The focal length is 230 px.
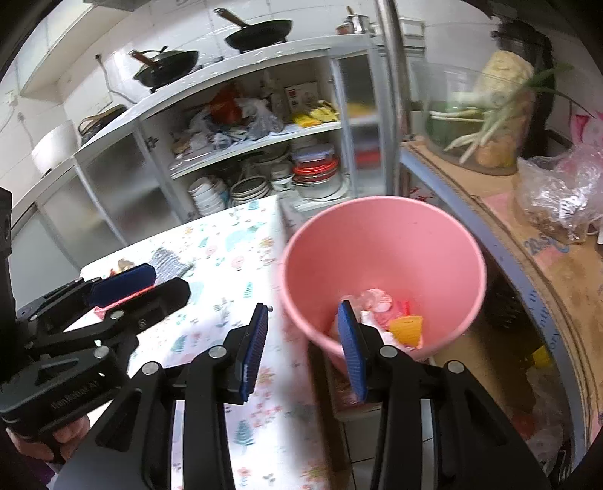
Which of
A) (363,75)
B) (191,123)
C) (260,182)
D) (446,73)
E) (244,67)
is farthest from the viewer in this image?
(260,182)

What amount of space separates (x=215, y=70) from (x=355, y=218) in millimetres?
717

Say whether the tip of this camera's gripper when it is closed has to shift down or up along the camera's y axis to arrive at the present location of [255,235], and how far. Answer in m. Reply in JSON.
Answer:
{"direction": "up", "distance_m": 0.055}

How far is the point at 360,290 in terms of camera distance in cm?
39.7

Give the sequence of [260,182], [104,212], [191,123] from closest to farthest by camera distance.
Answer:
[104,212]
[191,123]
[260,182]

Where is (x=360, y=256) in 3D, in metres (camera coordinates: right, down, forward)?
(0.088, 0.011, 0.350)

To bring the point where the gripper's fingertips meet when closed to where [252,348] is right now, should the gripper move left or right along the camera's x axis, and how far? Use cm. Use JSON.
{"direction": "left", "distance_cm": 2.1}

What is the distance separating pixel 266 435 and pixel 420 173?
418mm

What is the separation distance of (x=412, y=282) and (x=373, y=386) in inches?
12.95

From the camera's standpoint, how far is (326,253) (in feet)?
1.037

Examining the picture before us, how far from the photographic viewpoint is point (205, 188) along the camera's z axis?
101.2 centimetres

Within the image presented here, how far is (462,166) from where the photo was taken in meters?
0.271

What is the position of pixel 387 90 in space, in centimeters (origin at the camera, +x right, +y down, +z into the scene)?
(16.7, -31.2, 35.8)

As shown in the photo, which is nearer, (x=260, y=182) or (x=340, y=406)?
(x=340, y=406)

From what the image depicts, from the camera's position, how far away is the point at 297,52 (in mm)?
576

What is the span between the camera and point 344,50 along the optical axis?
453 millimetres

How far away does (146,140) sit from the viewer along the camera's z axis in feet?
2.269

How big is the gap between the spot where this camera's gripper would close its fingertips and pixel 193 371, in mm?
75

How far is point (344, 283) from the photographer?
1.210 feet

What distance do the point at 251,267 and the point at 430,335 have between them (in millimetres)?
280

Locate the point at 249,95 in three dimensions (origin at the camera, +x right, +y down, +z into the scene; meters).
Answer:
(-0.280, -0.796, 1.000)

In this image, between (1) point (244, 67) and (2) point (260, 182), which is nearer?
(1) point (244, 67)

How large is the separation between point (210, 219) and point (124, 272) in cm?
24.3

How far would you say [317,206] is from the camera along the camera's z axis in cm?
105.7

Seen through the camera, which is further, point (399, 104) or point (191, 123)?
point (191, 123)

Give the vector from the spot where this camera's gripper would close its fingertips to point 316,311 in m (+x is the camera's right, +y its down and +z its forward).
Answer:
(0.018, 0.050, 0.181)

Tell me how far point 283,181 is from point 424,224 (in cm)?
93.2
